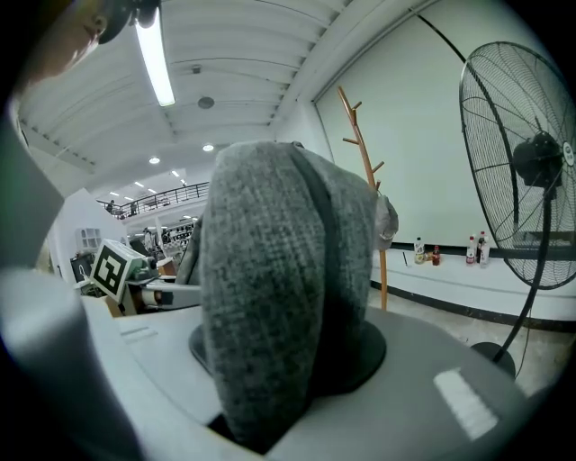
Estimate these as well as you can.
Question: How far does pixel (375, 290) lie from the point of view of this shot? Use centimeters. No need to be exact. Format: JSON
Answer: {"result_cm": 130}

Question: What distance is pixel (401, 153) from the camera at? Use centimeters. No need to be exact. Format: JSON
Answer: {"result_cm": 92}

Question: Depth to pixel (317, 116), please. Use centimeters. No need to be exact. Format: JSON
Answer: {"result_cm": 162}

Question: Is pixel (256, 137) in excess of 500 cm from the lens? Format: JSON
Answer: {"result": false}

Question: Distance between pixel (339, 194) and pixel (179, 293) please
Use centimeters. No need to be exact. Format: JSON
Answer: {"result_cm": 22}

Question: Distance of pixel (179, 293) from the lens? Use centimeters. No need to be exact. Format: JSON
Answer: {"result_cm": 14}

